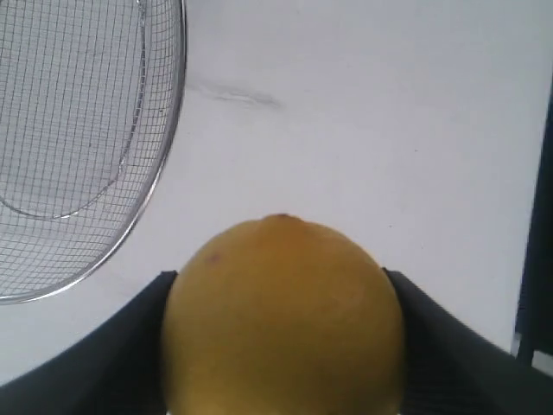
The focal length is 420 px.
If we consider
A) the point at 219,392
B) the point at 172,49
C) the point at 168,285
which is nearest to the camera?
the point at 219,392

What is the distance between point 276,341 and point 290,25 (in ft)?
0.97

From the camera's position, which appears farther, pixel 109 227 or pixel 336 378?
pixel 109 227

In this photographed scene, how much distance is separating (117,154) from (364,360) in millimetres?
289

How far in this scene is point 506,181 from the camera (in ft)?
1.09

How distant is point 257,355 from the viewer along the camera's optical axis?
0.08m

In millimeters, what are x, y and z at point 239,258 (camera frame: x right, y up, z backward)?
(-8, -16, -95)

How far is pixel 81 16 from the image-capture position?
0.33 m

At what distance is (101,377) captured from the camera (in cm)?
6.9

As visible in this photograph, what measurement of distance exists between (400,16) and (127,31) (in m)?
0.21

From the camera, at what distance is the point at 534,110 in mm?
331

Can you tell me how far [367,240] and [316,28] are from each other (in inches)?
6.72

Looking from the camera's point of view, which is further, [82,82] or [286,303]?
[82,82]

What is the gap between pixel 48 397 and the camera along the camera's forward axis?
6.3 cm

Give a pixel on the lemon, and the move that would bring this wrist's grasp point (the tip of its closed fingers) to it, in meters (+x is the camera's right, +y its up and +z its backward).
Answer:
(282,320), offset (0.000, 0.006, 0.035)

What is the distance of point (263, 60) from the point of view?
1.100 feet

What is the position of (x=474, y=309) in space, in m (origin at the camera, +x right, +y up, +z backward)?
(0.154, -0.093, -0.331)

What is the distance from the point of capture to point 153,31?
326 millimetres
